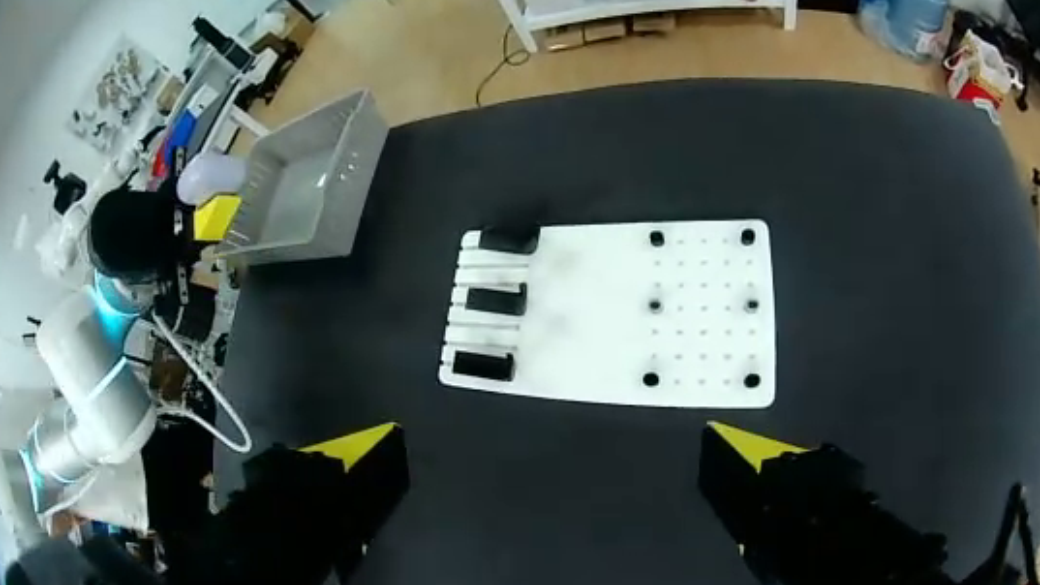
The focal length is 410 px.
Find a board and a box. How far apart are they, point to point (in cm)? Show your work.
Board: pixel (620, 310), depth: about 34.1 cm
Box: pixel (310, 175), depth: about 58.6 cm
Gap in the image plane: about 52.8 cm
Depth gap = 58.6 - 34.1 = 24.5 cm
Distance = sqrt(gap in the image plane^2 + depth gap^2) = sqrt(52.8^2 + 24.5^2) = 58.2 cm
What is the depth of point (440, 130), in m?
0.502
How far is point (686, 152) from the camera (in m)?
0.375
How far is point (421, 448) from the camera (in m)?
0.361
